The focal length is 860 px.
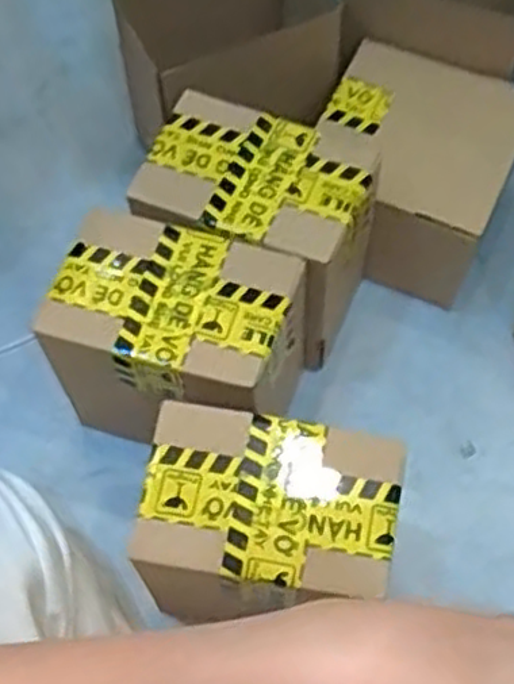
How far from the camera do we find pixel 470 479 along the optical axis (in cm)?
66.9

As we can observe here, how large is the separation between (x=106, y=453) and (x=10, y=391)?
99 millimetres

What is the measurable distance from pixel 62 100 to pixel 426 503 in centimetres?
50.9

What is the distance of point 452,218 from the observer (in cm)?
66.1

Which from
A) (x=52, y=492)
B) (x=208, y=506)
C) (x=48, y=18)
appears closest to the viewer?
(x=208, y=506)

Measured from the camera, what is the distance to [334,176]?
0.62 metres

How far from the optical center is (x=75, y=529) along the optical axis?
65.6cm

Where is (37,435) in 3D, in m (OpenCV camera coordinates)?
(-0.177, 0.077, 0.693)

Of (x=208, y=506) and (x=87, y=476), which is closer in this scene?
(x=208, y=506)

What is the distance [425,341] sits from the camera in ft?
2.40

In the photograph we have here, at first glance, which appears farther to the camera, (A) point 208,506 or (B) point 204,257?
(B) point 204,257

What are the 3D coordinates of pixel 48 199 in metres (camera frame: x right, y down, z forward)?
(-0.187, -0.124, 0.803)

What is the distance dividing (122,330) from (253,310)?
0.280 feet

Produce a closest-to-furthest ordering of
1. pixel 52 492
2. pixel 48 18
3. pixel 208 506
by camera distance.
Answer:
pixel 208 506 < pixel 52 492 < pixel 48 18

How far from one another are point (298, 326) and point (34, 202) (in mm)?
323

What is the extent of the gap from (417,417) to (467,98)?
0.26 metres

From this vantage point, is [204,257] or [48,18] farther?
[48,18]

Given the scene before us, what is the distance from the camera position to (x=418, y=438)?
2.248 ft

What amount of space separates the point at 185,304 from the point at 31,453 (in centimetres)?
21.4

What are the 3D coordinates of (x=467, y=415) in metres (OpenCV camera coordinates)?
(0.170, 0.061, 0.695)

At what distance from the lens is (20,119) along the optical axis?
843 mm

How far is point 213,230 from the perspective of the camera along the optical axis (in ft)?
1.96

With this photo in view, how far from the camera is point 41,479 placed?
2.213 feet
